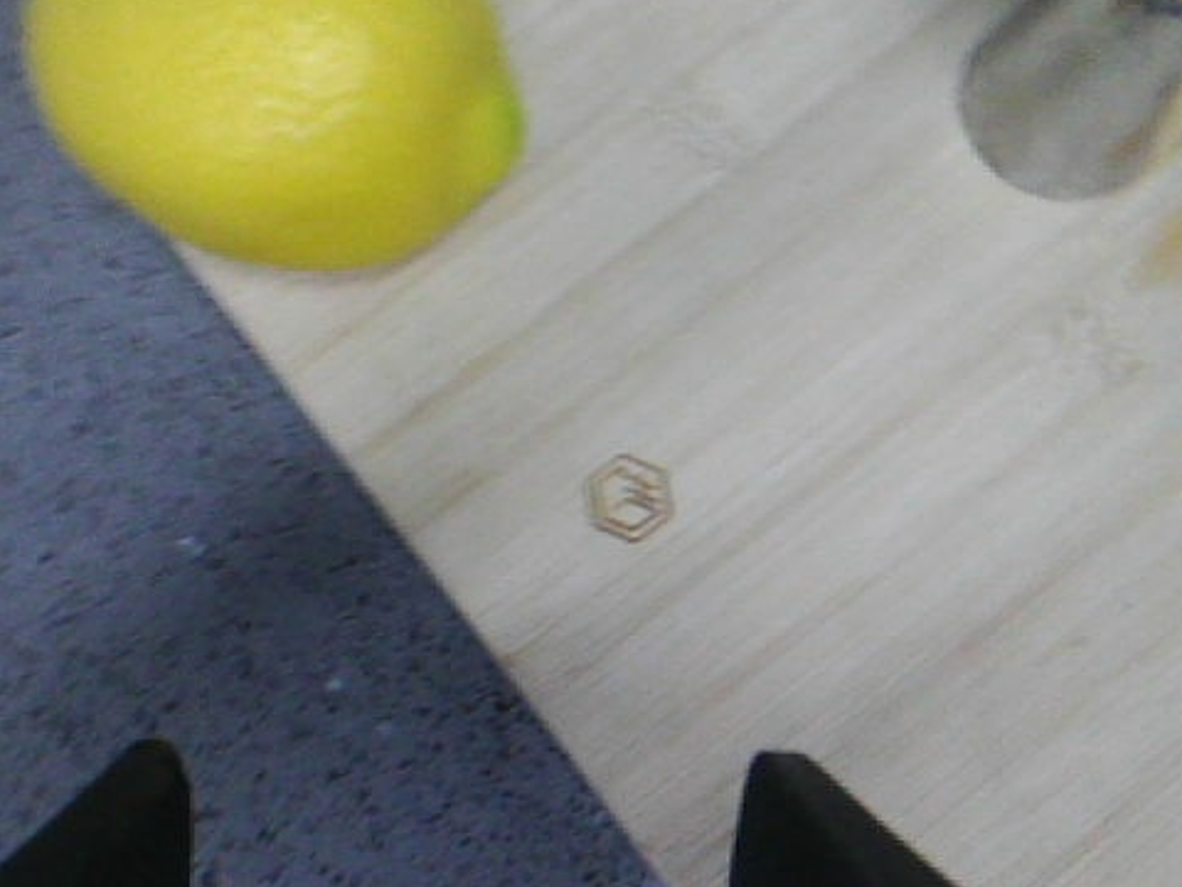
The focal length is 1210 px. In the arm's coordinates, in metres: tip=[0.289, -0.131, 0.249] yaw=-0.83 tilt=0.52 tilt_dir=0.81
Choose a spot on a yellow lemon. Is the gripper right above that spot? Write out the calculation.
Yellow lemon: at (291, 104)
Going straight down, the gripper lands at: (472, 758)
Gap right in the picture ≈ -0.031 m
Gap up in the picture ≈ 0.101 m
Picture right, in the arm's axes = (cos(yaw), sin(yaw)) = (cos(-0.83), sin(-0.83)) = (0.675, -0.738)
Picture up, in the arm's axes = (-sin(yaw), cos(yaw)) = (0.738, 0.675)
Move = gap right · picture right + gap up · picture up = -0.031 · (0.675, -0.738) + 0.101 · (0.738, 0.675) = (0.054, 0.091) m
Goal = tip + move = (0.289, -0.131) + (0.054, 0.091) = (0.343, -0.040) m
Distance to move = √(0.054² + 0.091²) = 0.106 m
Lined up (within 0.02 m)? 0.106 ≥ 0.02, so no
